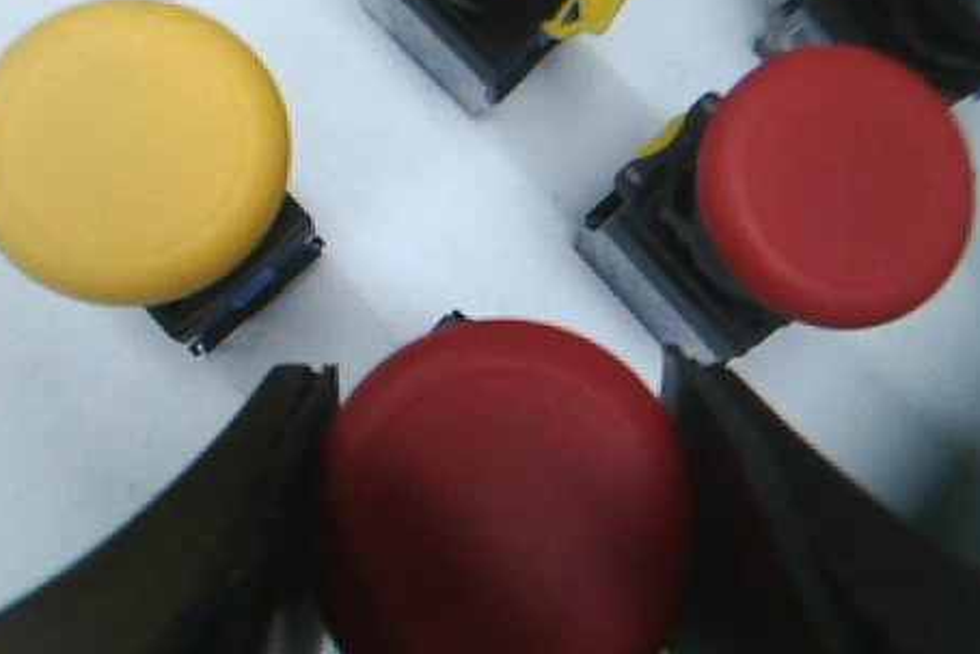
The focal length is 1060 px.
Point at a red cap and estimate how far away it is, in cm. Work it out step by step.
Position in the image: (504, 488)
Edge pixels: (320, 528), (687, 528)
Size in pixels = 687 - 320 = 367 px
True size ≈ 3.6 cm
Depth = focal length * true size / size in pixels = 1060 * 3.6 / 367 = 10.4 cm
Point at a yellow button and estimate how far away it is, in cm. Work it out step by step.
Position in the image: (130, 128)
Edge pixels: (127, 1), (127, 303)
Size in pixels = 303 - 1 = 302 px
True size ≈ 3.7 cm
Depth = focal length * true size / size in pixels = 1060 * 3.7 / 302 = 13.0 cm
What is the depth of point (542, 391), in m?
0.105
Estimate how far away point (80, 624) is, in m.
0.069
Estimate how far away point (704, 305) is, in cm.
17.7
